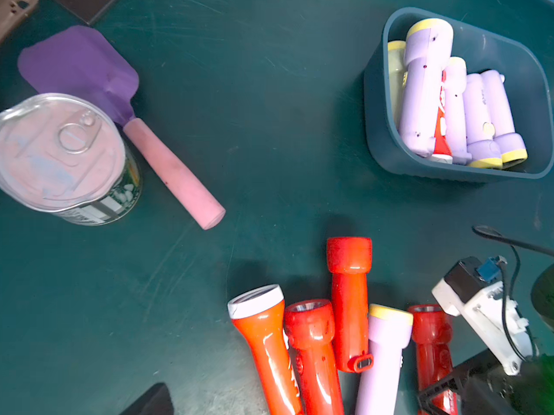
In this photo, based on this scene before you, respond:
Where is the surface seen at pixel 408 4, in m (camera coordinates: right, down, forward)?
(0.180, -0.259, 0.382)

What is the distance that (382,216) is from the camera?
32.5cm

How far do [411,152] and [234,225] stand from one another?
7.36 inches

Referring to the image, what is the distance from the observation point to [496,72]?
1.133 ft

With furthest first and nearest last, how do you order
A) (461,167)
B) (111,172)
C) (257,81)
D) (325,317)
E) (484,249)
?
(484,249) → (257,81) → (461,167) → (325,317) → (111,172)

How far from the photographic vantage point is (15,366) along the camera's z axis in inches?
9.57

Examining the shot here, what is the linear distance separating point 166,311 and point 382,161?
0.259 meters

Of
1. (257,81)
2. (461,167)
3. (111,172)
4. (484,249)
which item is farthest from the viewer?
(484,249)

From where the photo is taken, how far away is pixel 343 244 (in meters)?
0.268

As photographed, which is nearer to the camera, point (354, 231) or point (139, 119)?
point (139, 119)

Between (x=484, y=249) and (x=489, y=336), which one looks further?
(x=484, y=249)

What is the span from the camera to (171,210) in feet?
0.922

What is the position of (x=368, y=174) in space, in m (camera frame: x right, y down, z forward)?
(0.108, -0.036, 0.330)

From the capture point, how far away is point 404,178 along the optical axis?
0.340 m

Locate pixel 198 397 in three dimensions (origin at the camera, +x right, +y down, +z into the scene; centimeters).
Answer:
(-6.7, 15.6, 26.1)

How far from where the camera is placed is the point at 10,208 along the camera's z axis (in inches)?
10.18

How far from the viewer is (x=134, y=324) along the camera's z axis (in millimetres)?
261

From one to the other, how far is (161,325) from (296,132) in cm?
21.7

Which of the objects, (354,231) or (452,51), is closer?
(354,231)

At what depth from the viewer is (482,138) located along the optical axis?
0.322 meters

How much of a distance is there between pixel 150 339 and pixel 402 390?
0.855 ft

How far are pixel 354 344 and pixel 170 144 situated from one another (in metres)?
0.244

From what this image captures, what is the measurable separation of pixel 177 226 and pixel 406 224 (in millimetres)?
250
